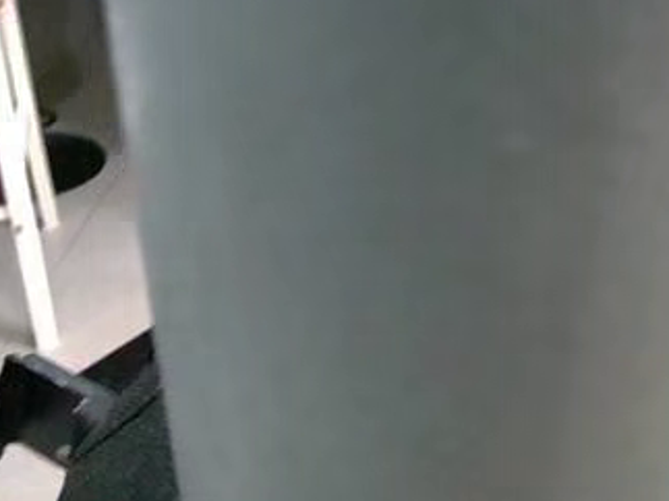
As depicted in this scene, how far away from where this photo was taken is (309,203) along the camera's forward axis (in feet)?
0.164

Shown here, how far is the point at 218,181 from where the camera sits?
5.3 cm

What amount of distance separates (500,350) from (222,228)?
0.019m

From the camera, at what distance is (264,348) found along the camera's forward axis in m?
0.056

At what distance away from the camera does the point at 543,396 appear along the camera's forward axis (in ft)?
0.168

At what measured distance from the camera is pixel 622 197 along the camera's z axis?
0.046 m

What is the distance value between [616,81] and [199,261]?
0.029 meters

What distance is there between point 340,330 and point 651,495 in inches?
0.88

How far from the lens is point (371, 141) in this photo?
0.154 feet

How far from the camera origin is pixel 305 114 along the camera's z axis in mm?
48

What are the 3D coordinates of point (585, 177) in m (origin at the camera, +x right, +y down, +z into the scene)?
(0.014, -0.004, 0.045)

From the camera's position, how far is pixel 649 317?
0.048 meters

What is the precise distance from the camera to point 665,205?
0.046 meters

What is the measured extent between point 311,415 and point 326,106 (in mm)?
21

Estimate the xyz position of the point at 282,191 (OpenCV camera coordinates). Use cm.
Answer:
(-0.3, -0.4, 5.0)

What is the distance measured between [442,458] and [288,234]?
0.018m

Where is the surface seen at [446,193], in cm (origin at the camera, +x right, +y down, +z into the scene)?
(0.6, -0.3, 4.7)
